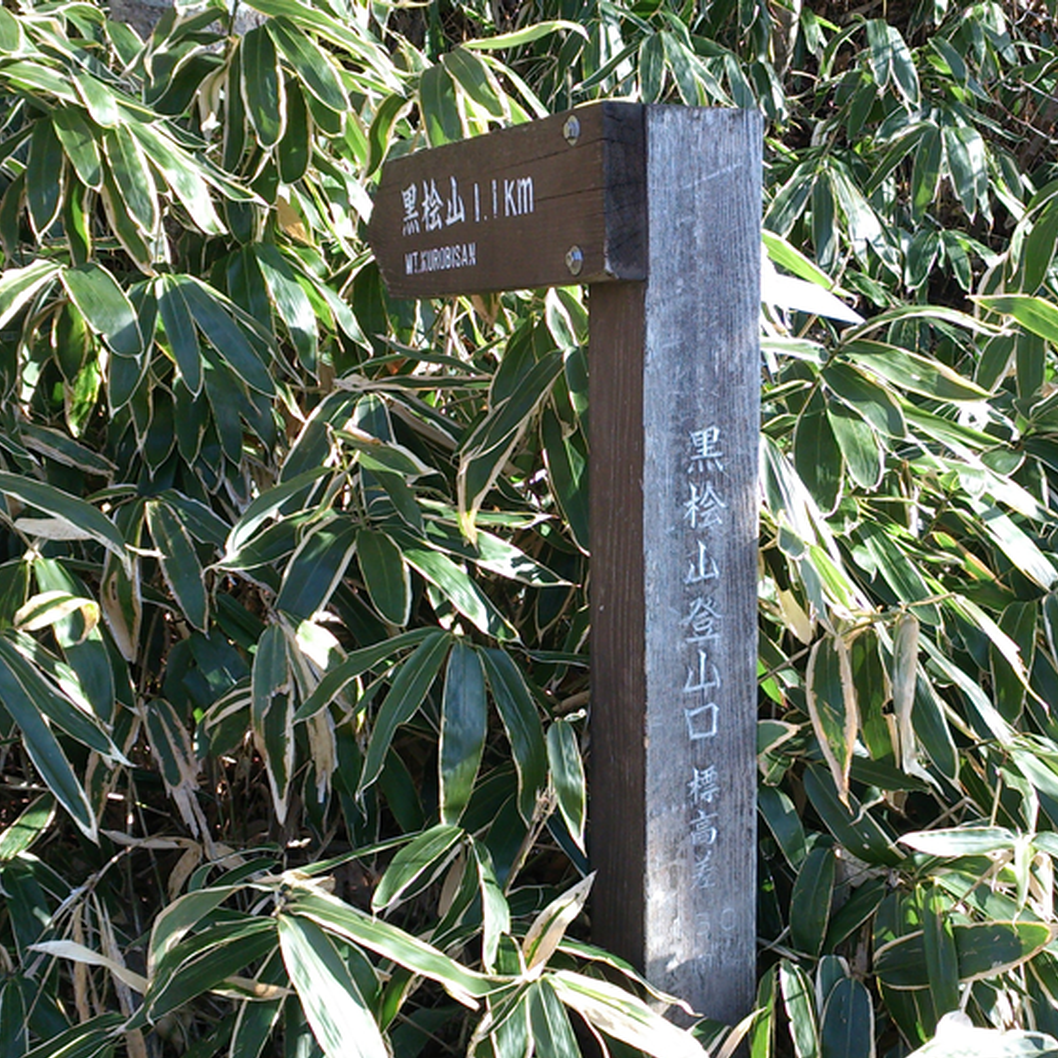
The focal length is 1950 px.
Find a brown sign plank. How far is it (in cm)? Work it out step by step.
Position in the image: (515, 207)
Edge pixels: (370, 245), (644, 175)
Apparent size = √((644 - 370)² + (245 - 175)²) = 283 px
Real size ≈ 29.2 cm
Distance from the camera = focal length · real size / apparent size = 1950 · 29.2 / 283 = 201.2 cm
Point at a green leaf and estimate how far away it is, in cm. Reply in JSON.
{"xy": [343, 1026], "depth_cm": 176.6}
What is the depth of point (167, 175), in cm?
231.6
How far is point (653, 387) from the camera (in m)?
1.942
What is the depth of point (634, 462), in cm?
197.1
